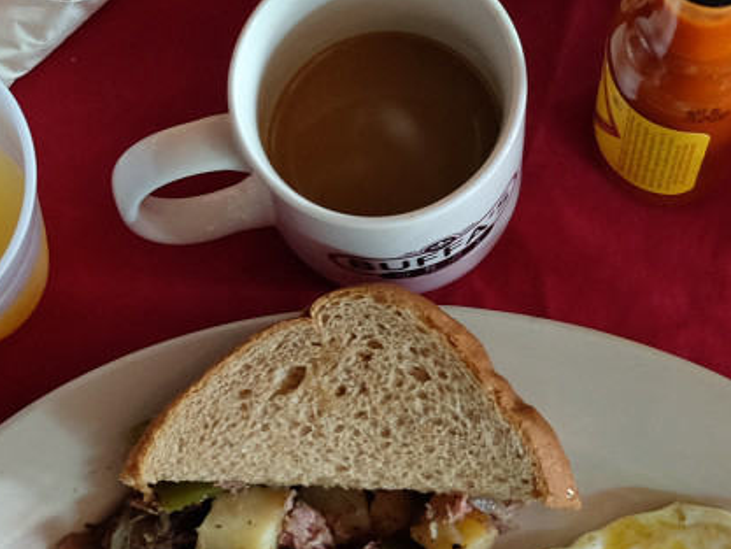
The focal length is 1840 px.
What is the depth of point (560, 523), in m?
0.51
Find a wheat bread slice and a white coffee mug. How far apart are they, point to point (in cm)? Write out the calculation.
Wheat bread slice: pixel (358, 409), depth ≈ 49.7 cm
White coffee mug: pixel (277, 60), depth ≈ 49.3 cm
Difference in the image plane ≈ 9.6 cm
Depth difference = 49.7 - 49.3 = 0.4 cm
Total distance = sqrt(difference in the image plane^2 + depth difference^2) = sqrt(9.6^2 + 0.4^2) = 9.6 cm
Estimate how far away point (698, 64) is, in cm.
47.5
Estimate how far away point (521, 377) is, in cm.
49.8
